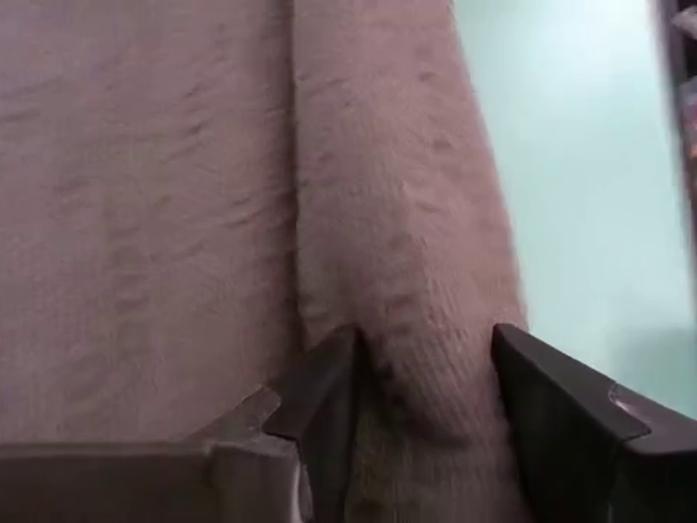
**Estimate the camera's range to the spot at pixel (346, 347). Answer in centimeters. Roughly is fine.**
Roughly 9 cm.

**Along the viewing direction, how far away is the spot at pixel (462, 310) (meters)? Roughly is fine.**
Roughly 0.10 m from the viewpoint.

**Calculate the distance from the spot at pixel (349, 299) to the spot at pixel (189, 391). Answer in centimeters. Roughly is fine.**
Approximately 5 cm.

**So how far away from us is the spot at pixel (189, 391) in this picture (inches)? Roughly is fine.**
The camera is 5 in from the spot at pixel (189, 391).

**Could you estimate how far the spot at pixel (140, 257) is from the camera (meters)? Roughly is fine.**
0.13 m.

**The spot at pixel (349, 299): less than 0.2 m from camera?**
yes

